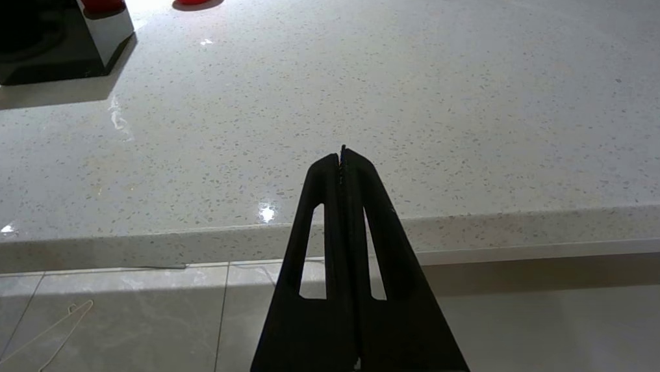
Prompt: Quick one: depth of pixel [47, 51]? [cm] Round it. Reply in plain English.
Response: 44 cm from the camera.

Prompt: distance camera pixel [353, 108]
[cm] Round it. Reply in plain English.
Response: Approximately 41 cm.

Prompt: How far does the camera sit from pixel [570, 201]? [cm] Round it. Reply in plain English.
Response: Estimated at 32 cm.

